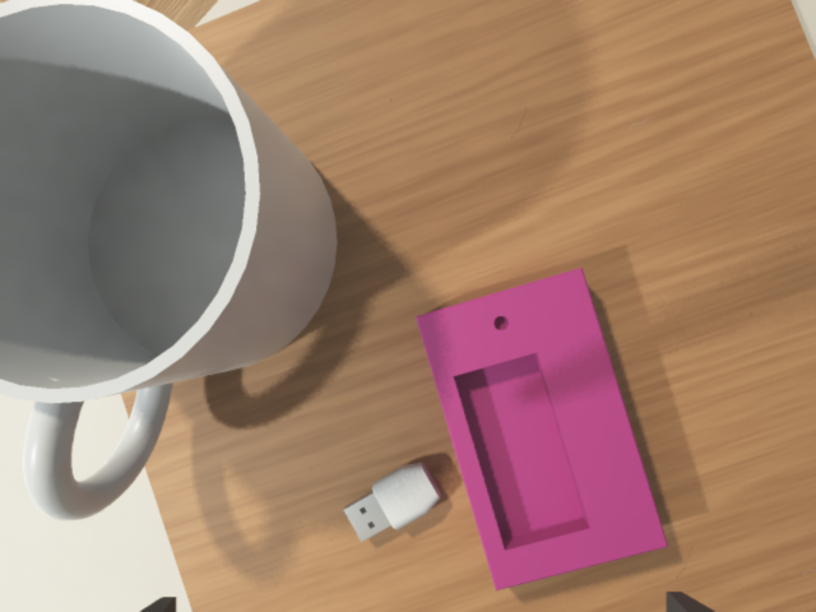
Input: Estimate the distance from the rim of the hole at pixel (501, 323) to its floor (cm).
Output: 0.3 centimetres
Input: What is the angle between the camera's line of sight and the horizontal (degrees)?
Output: 85 deg
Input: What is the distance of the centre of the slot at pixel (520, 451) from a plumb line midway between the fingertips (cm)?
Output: 3.2 centimetres
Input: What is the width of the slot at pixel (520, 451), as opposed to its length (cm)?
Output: 2.6 centimetres
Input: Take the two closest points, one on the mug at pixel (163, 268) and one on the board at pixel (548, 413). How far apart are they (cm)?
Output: 3.2 centimetres
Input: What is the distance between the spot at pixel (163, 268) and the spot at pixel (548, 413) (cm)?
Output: 13.7 centimetres
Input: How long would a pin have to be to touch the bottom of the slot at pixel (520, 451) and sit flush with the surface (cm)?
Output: 0.9 centimetres
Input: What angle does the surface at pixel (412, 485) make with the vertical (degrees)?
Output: 82 deg
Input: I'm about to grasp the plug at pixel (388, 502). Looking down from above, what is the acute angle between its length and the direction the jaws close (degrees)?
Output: 30 deg
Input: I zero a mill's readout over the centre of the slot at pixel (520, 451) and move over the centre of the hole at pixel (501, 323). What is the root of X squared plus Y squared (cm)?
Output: 3.9 centimetres
